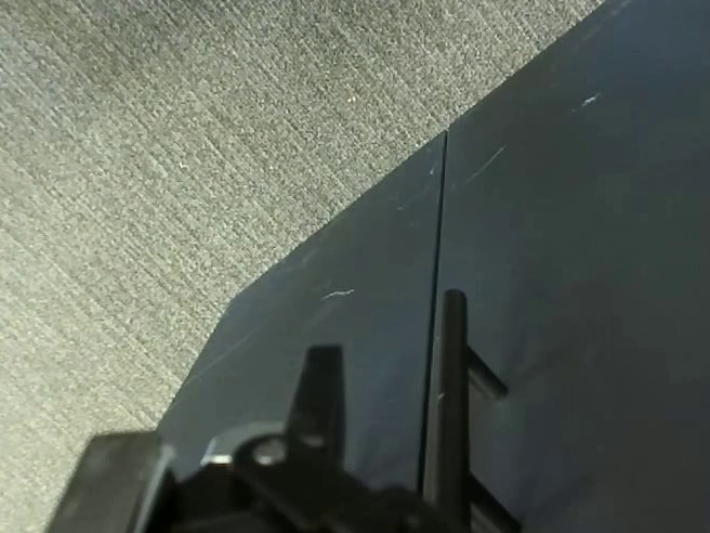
Hey, which is nearer the camera, the spot at pixel 355,119 or the spot at pixel 327,443?
Answer:
the spot at pixel 327,443
distance camera the spot at pixel 77,83
Measure in millimetres. Roughly is fine.
Answer:
around 980 mm
Please determine how far apart the spot at pixel 77,83 and the spot at pixel 355,119 are. Measure in millimetres. Roughly is fine.
Answer:
around 330 mm
The spot at pixel 202,87 — depth? Measure in millimetres. Roughly is fine.
Answer:
around 965 mm
Measure how far the spot at pixel 311,16 and the spot at pixel 15,261 are from each other. Measure in millimetres. Roughly is fine.
Answer:
around 506 mm
Is the gap between the camera and the spot at pixel 15,261 smaller than 570 mm? Answer yes or no.
Answer:
no
Taking depth into account, what's the distance between the spot at pixel 327,443 and the spot at pixel 202,87? Measure in millimetres. Roughly is fine.
Answer:
around 889 mm
If I'm looking through this camera, how far away is the spot at pixel 262,139? Measure in millimetres. Roughly is fine.
Answer:
around 982 mm
